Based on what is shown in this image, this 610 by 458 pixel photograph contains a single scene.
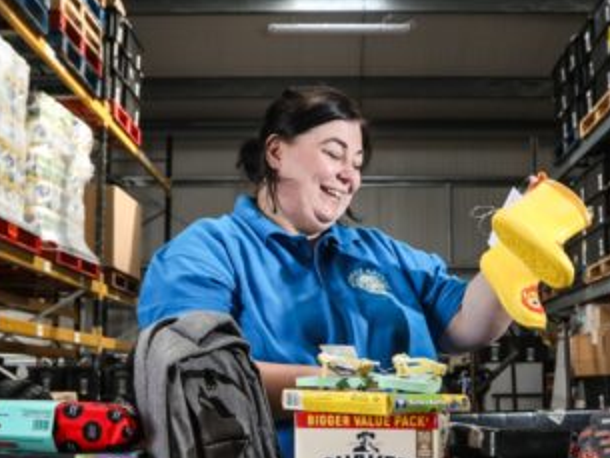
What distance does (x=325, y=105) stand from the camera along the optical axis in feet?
8.32

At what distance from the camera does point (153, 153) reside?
48.9 feet

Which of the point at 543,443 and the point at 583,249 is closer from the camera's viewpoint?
the point at 543,443

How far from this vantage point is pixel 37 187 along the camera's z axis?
6151 millimetres

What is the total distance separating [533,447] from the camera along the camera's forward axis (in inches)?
49.3

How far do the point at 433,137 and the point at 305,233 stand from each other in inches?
484

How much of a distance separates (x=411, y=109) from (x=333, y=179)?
39.0ft

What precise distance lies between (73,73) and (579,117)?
5.02 m

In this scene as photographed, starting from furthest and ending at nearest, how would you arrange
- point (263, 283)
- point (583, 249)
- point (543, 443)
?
point (583, 249), point (263, 283), point (543, 443)

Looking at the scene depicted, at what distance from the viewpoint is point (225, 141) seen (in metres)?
14.7

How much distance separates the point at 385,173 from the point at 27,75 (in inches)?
360

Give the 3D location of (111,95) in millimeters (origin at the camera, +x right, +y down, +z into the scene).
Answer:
(-1563, -1079, 8378)

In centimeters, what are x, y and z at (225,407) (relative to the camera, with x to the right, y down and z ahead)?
(-12, 28, 159)

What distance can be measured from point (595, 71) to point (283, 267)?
7049mm

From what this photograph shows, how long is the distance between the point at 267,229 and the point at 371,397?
1.26m

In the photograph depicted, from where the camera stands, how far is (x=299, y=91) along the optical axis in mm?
2695

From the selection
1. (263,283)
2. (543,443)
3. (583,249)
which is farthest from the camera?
(583,249)

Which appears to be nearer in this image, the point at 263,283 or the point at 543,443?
the point at 543,443

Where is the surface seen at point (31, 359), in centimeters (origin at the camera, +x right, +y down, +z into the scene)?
(-286, 137, 1080)

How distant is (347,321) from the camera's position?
245 centimetres

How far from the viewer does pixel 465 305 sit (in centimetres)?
242

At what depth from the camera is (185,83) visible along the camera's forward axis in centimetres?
1323
